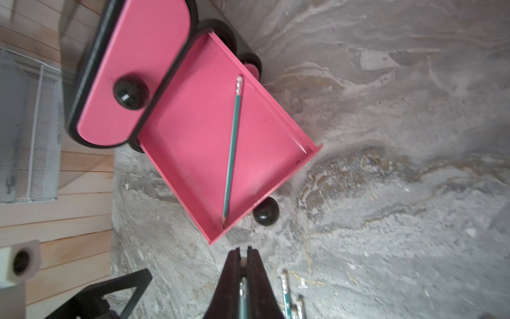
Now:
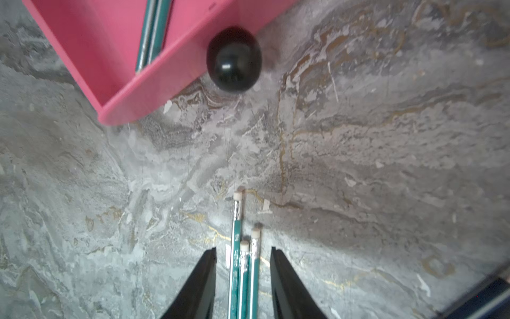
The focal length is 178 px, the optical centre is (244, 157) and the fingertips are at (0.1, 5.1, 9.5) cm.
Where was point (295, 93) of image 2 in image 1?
[305, 209]
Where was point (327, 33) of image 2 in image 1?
[315, 174]
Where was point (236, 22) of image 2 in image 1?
[264, 194]
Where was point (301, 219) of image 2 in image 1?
[326, 292]
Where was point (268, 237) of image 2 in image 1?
[309, 305]
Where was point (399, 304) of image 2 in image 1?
out of view
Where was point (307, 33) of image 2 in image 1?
[304, 174]
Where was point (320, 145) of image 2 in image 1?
[326, 241]
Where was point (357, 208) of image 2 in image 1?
[360, 284]
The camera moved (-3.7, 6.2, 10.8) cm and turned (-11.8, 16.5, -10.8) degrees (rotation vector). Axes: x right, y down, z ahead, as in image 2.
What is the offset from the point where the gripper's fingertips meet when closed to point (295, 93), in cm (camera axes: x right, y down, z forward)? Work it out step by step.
Match in image 1: (305, 209)
Lens distortion: small, but non-square pixels can throw off triangulation
Depth: about 13.0 cm
Right of the camera: about 3.7 cm
Down from the camera: about -4.4 cm
From the fingertips = (right, down, depth) - fingertips = (3.7, -4.4, 13.0) - (0.1, 5.1, 9.5) = (3.6, -9.5, 3.5) cm
Is that point where the fingertips would close? no
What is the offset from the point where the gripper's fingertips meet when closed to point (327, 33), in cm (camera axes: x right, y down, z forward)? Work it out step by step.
Match in image 1: (315, 174)
Lens distortion: small, but non-square pixels can throw off triangulation
Depth: about 12.2 cm
Right of the camera: about 5.7 cm
Down from the camera: about -7.9 cm
From the fingertips = (right, down, depth) - fingertips = (5.7, -7.9, 12.2) - (0.1, 5.1, 9.5) = (5.6, -13.0, 2.7) cm
Is that point where the fingertips would close? no
